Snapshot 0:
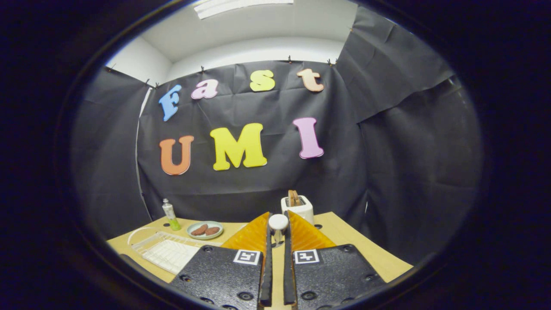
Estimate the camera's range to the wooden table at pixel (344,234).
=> approximately 434 mm
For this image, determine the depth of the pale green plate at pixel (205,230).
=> approximately 550 mm
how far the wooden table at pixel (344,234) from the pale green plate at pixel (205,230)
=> approximately 666 mm
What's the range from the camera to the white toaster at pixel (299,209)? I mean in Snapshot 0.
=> approximately 490 mm
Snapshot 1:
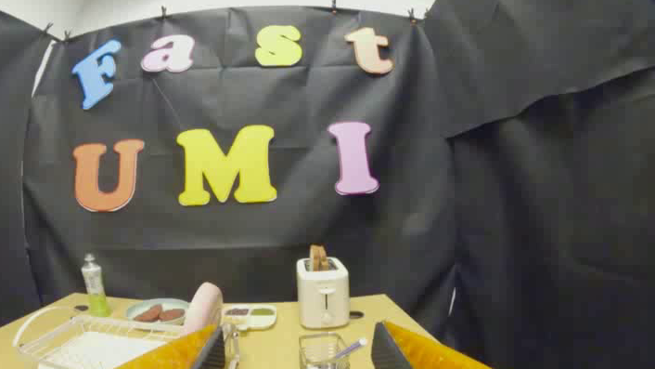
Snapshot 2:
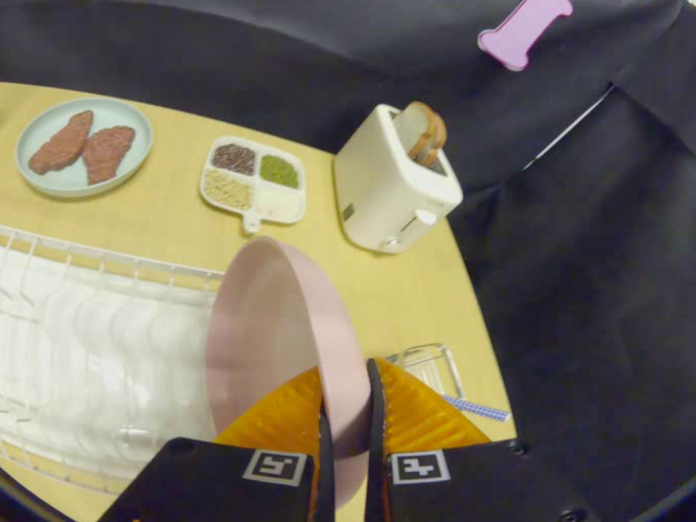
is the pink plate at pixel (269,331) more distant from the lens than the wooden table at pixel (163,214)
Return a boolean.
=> false
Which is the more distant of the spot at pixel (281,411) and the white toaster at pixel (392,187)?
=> the white toaster at pixel (392,187)
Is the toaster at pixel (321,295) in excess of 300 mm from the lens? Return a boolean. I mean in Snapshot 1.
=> true
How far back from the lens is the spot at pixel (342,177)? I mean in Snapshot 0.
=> approximately 884 mm
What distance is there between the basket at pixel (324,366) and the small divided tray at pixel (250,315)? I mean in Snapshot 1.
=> approximately 426 mm
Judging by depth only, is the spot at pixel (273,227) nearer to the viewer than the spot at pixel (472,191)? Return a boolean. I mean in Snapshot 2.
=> true
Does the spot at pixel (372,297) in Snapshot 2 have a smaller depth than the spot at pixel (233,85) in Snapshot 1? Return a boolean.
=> true
